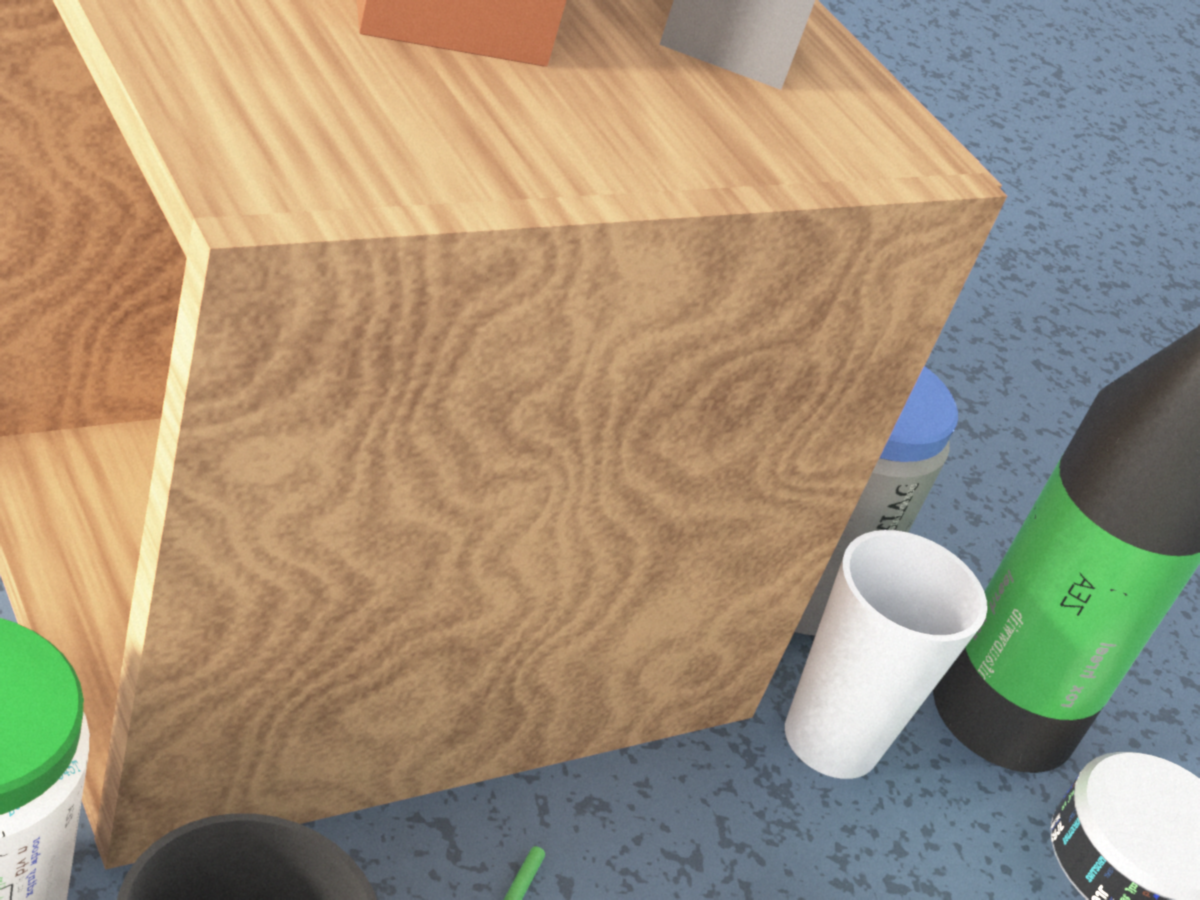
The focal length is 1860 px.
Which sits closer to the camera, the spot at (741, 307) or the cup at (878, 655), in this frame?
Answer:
spot at (741, 307)
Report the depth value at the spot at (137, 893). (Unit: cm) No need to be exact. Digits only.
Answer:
60
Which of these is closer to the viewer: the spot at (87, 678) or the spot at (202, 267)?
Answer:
spot at (202, 267)
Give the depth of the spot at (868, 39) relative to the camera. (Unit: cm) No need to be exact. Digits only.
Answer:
148
